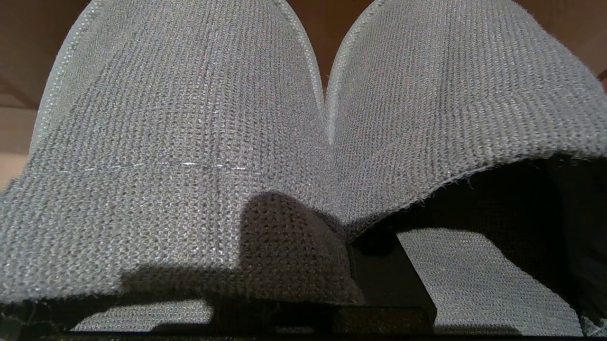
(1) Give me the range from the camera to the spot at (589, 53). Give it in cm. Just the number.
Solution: 54.8
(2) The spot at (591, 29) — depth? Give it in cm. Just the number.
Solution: 55.1
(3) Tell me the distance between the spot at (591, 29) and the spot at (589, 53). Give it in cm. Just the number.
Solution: 4.6
